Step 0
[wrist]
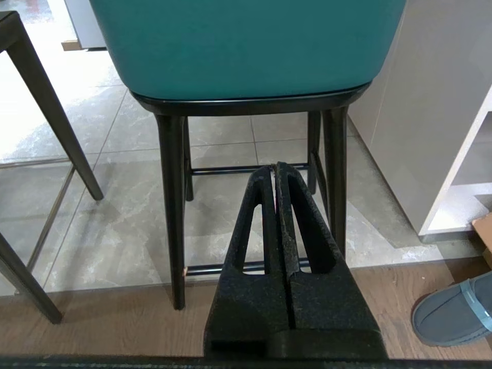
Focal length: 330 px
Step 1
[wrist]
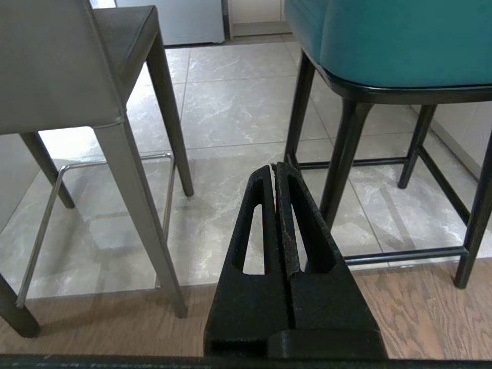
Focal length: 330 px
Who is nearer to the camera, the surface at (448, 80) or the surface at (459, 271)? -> The surface at (448, 80)
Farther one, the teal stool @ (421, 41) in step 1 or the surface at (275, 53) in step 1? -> The surface at (275, 53) in step 1
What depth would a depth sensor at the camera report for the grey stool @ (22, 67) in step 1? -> Approx. 363 millimeters
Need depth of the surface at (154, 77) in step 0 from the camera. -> Approx. 401 millimeters
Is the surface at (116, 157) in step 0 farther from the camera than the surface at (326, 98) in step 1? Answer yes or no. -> No
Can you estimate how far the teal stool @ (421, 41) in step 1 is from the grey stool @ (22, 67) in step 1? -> Approx. 450 millimeters
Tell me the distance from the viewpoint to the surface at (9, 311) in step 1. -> Approx. 679 millimeters
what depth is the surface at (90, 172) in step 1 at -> Approx. 1158 millimeters
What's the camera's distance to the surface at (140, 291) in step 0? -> Approx. 817 millimeters
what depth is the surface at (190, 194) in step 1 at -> Approx. 1060 millimeters
